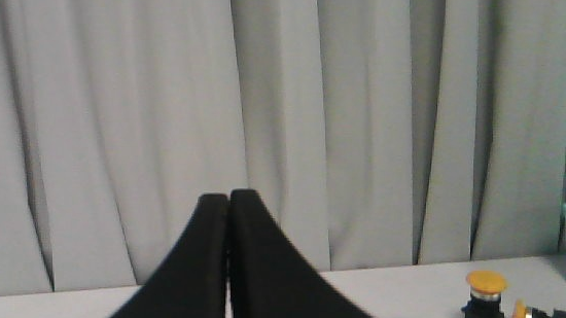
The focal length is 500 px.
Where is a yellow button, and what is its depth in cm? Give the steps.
Location: (485, 282)
Opposite edges: (468, 282), (505, 282)
Apparent span = 505 - 468 = 37 px
Actual span: about 3.7 cm
Depth = focal length * actual span / apparent span = 500 * 3.7 / 37 = 50.0 cm
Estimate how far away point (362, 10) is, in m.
0.617
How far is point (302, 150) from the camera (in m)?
0.653
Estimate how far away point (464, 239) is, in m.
0.707
